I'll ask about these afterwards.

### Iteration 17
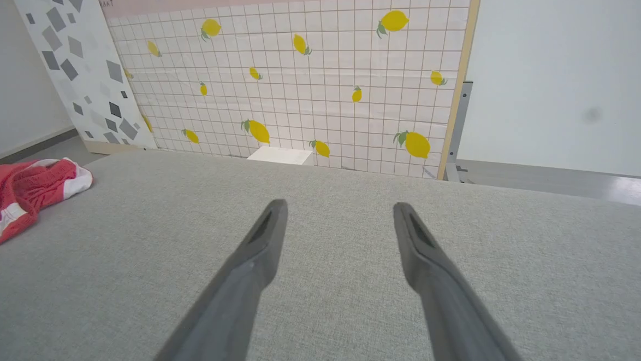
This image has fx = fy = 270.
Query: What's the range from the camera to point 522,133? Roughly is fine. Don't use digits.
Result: Ninety-one centimetres.
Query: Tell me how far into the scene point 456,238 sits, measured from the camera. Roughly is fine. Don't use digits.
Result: Twenty-nine centimetres.
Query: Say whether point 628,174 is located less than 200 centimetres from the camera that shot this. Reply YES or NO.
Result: YES.
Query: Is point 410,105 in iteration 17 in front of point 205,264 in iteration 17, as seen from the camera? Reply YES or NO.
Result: NO.

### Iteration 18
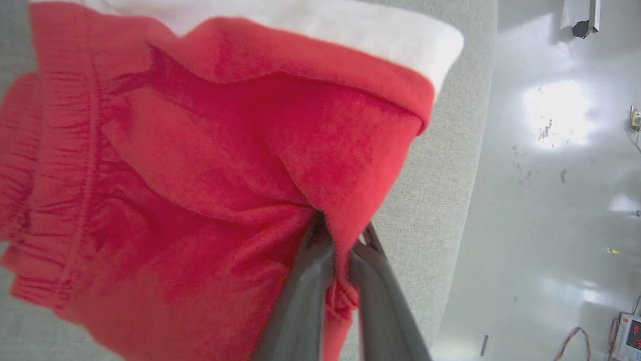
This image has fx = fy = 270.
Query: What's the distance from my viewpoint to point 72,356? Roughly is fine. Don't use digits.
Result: Thirteen centimetres.
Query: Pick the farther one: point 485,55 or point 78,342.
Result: Point 485,55.
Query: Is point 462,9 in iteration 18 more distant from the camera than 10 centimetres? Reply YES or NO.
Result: YES.
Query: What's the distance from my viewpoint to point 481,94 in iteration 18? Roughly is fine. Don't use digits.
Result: Twenty-five centimetres.
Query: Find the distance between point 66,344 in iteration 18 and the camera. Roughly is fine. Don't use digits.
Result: Thirteen centimetres.
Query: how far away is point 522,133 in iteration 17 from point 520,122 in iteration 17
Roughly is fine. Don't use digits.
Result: Five centimetres.
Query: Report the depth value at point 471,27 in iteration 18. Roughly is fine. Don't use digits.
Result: Twenty-five centimetres.
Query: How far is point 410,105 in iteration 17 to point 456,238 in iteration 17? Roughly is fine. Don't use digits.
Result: Sixty-two centimetres.
